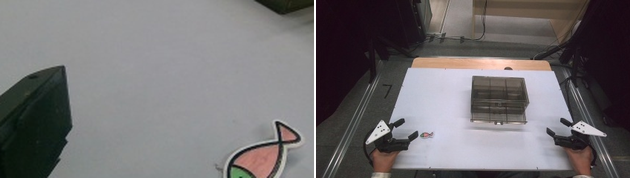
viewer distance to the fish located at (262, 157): 15 cm
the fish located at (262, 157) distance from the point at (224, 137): 2 cm
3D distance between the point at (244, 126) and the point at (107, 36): 13 cm
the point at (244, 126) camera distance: 17 cm
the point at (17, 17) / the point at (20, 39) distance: 3 cm
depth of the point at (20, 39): 21 cm
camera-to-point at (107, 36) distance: 23 cm
